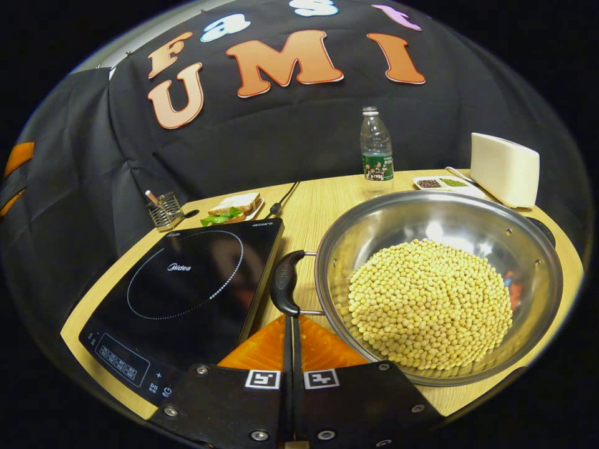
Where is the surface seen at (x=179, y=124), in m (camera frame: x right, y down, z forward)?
(-0.481, -0.471, 0.604)

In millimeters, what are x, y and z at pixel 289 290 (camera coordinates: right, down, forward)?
(-7, 61, 153)

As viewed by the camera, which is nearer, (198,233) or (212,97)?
(198,233)

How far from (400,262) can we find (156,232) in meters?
0.660

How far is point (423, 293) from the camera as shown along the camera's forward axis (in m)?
0.182

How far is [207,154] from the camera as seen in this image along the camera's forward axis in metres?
0.687

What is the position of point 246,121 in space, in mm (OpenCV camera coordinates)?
(-181, -416, 603)

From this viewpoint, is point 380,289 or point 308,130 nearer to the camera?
point 380,289

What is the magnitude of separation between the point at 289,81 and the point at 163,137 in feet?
1.905

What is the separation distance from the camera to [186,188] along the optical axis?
0.789 m

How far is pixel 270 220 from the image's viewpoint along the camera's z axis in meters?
0.324

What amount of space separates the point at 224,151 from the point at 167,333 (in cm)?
71.7

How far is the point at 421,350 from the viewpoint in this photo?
12.3cm

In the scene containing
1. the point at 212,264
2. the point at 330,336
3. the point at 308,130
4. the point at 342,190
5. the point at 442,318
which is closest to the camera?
the point at 330,336

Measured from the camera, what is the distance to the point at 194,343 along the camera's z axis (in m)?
0.127

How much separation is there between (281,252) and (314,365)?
25.4 cm

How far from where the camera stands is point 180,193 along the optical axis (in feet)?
2.651

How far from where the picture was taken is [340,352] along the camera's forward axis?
8.6cm

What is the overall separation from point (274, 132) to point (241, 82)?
26.0 centimetres

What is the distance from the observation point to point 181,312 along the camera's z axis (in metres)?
0.162

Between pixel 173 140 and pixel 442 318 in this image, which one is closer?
pixel 442 318

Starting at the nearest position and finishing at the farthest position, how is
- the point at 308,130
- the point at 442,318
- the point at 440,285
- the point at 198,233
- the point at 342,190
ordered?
the point at 442,318, the point at 440,285, the point at 198,233, the point at 342,190, the point at 308,130

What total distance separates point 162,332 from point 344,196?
1.605 feet
